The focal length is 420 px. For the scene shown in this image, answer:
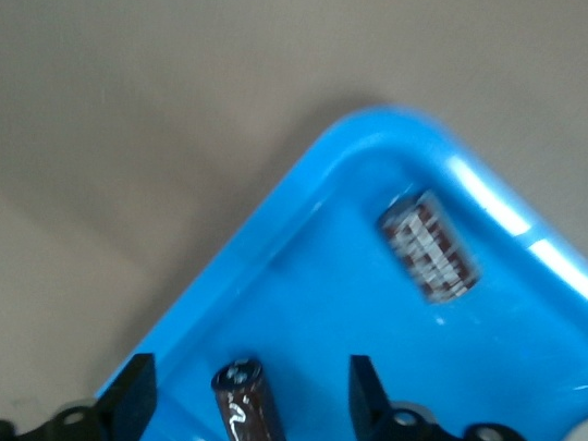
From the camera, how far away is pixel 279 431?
0.780 ft

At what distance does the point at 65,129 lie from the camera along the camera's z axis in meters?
0.22

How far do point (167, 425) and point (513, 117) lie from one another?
0.854 ft

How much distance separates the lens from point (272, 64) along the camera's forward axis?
7.97 inches

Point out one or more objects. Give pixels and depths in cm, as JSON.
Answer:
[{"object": "electrolytic capacitor", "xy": [250, 418], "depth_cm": 22.6}, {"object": "ribbed block", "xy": [429, 245], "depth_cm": 18.9}]

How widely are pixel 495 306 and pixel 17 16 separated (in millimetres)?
283

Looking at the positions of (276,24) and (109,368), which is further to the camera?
(109,368)

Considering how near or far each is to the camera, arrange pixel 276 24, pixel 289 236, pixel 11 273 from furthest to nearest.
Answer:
pixel 11 273, pixel 289 236, pixel 276 24

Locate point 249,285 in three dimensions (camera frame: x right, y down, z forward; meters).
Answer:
(-0.024, 0.035, 0.228)

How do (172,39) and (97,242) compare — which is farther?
(97,242)

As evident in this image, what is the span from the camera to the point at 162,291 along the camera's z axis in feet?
0.78

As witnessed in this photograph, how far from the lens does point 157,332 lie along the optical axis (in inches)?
8.14

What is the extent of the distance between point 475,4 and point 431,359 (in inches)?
6.94

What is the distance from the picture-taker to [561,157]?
8.00 inches

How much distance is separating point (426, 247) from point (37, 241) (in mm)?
212

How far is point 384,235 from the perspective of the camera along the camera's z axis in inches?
7.73

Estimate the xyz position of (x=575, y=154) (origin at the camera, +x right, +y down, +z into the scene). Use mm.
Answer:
(132, -31, 202)

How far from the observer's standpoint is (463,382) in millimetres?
233
